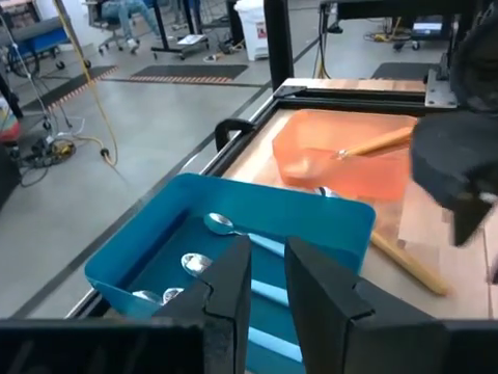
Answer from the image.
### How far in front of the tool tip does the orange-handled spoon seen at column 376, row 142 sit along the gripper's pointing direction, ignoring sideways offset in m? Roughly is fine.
0.37 m

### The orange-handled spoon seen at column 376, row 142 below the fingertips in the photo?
no

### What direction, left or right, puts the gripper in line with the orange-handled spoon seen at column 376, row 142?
right

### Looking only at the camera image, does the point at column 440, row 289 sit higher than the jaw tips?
no

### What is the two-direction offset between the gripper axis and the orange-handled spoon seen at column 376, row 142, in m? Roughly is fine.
right: 0.19 m, then down: 0.04 m

